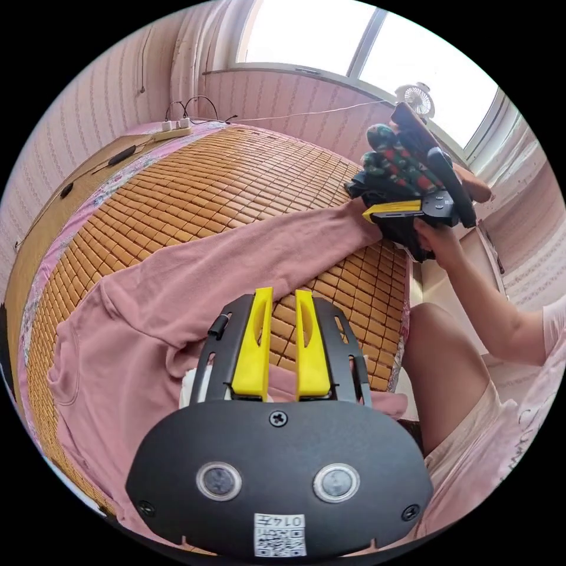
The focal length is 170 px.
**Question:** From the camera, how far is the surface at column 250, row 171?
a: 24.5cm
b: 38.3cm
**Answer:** b

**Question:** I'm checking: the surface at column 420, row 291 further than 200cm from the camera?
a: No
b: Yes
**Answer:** a

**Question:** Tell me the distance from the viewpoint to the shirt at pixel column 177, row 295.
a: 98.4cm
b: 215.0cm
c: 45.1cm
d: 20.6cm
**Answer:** d

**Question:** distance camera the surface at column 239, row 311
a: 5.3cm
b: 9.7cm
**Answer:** b

